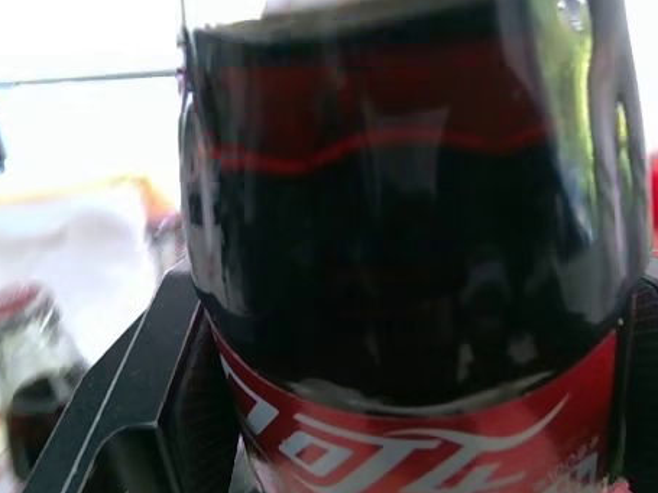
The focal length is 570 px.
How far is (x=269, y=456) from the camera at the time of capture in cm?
6.5

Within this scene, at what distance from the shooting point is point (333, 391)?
0.057 metres

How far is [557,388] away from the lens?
5.7 centimetres

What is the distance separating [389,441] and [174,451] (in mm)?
23

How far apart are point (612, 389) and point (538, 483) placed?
1.4 cm

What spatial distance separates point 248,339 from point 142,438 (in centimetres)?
1.5

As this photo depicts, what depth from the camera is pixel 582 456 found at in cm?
6.3

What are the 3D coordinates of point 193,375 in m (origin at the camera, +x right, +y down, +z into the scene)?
(-0.015, 0.014, 0.063)

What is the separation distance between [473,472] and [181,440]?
31 mm

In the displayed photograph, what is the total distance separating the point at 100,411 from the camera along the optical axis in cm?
5.8

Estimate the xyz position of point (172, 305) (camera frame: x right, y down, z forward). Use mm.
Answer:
(-19, 7, 71)

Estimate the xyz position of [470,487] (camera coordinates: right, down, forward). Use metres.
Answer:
(0.015, 0.025, 0.059)

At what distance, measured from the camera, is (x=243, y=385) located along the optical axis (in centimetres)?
6.3

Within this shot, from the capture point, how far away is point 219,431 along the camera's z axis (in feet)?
0.226

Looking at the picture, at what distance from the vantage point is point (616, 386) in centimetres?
6.6

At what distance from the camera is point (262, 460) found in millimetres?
67
